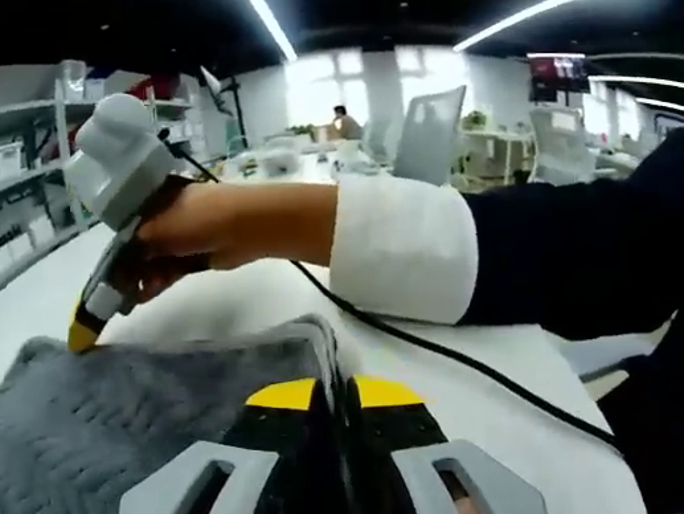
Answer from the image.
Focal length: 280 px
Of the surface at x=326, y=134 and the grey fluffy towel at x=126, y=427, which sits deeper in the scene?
the surface at x=326, y=134

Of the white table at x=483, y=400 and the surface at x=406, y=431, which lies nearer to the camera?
the surface at x=406, y=431

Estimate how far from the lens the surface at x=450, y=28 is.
approx. 136.4 inches

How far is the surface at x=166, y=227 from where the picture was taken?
approx. 6.0 inches

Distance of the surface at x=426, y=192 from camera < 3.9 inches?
no

